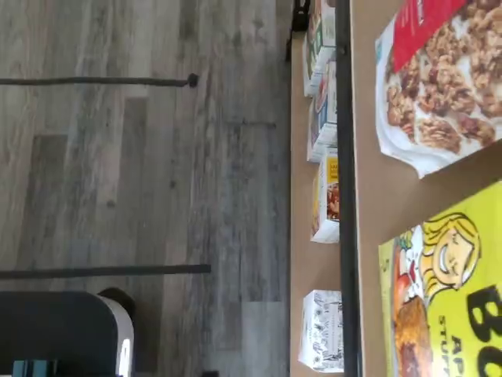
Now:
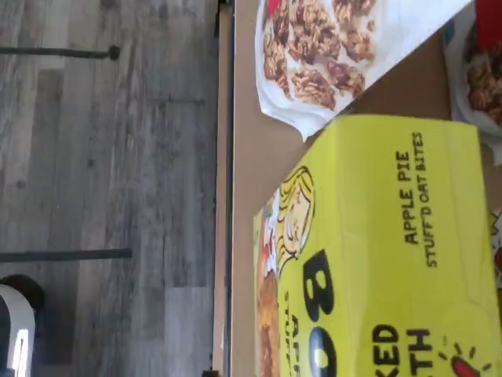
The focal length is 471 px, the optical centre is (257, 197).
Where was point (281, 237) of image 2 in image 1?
[430, 269]
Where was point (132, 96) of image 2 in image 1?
[210, 120]
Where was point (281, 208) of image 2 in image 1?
[427, 244]
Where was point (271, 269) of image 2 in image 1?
[416, 296]
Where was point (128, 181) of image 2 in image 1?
[206, 201]
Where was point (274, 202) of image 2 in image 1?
[413, 236]
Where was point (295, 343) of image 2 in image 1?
[456, 359]
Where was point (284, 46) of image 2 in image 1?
[413, 100]
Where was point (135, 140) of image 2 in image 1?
[212, 162]
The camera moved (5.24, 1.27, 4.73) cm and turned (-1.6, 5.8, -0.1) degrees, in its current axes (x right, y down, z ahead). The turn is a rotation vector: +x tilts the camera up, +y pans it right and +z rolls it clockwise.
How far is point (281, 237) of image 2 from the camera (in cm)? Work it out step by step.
In image 1: (430, 269)
Lens distortion: small
Without the rotation = (430, 269) rotated by (1.6, -5.8, 0.1) degrees = (377, 254)
Shift in x = 377 - 281 = 96 px
Pixels from centre = 377 - 257 = 120 px
Depth = (focal length * move right - pixels from centre * move ahead) / shift = (471 * 5.24 - 120 * 4.73) / 96 = (2468.04 - 567.6) / 96 = 1900.44 / 96 = 19.8 cm
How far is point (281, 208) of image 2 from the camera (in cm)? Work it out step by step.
In image 1: (427, 244)
Lens distortion: small
Without the rotation = (427, 244) rotated by (1.6, -5.8, 0.1) degrees = (374, 230)
Shift in x = 374 - 281 = 93 px
Pixels from centre = 374 - 257 = 117 px
Depth = (focal length * move right - pixels from centre * move ahead) / shift = (471 * 5.24 - 117 * 4.73) / 93 = (2468.04 - 553.41) / 93 = 1914.63 / 93 = 20.6 cm
